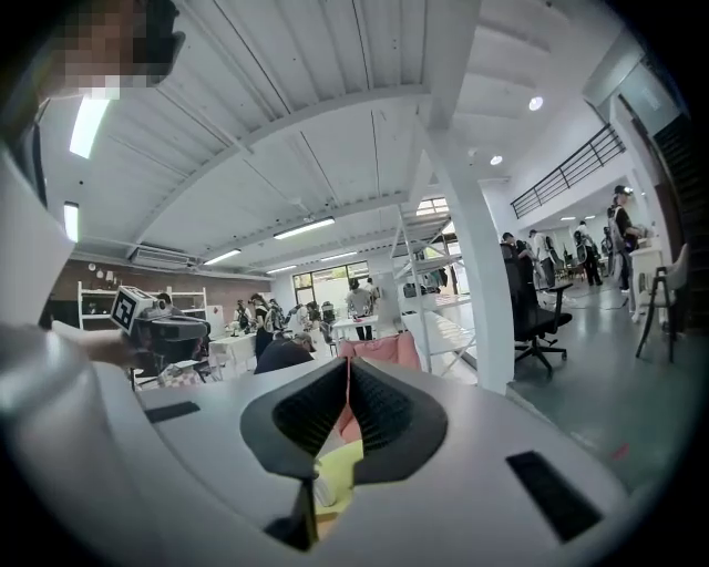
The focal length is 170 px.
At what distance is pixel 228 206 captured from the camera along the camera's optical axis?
2249 millimetres

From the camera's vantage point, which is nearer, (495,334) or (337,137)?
(495,334)

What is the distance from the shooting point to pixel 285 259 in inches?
187.31

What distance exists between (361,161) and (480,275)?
6.371ft

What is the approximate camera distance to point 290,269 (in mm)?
5095

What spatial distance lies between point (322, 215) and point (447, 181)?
2.387 metres

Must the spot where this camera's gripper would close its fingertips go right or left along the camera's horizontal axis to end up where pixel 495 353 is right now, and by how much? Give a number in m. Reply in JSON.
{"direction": "right", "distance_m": 1.138}

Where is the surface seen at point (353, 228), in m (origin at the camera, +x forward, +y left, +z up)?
(4.252, -0.090, 1.281)

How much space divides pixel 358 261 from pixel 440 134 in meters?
4.060

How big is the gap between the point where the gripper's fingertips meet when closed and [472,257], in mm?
1408

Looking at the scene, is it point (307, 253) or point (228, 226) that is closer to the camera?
point (228, 226)

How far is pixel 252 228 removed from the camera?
3.158m

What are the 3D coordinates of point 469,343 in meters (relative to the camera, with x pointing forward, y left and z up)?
(1.301, -1.101, -0.615)

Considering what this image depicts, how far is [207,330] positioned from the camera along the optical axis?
0.818 ft

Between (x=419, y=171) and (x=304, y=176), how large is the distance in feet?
5.120

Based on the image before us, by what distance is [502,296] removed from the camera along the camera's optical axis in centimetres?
101.2

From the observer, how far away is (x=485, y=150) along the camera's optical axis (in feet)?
12.977

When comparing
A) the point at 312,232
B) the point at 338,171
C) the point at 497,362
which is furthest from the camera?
the point at 312,232

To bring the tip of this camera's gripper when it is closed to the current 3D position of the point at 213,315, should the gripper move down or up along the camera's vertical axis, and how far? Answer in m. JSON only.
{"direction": "down", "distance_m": 1.009}

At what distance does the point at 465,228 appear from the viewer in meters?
1.133

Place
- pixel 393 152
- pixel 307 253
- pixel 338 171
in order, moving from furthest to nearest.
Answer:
pixel 307 253 > pixel 338 171 > pixel 393 152

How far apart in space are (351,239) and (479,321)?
13.224 feet

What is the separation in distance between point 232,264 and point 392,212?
4.885 meters

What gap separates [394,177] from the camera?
2374 mm

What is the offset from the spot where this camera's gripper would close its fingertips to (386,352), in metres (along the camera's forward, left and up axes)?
(1.221, -0.308, -0.583)

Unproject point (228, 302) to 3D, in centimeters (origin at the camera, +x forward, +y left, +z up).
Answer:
(461.0, 387.4, -80.4)

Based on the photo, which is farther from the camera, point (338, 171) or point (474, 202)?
point (338, 171)
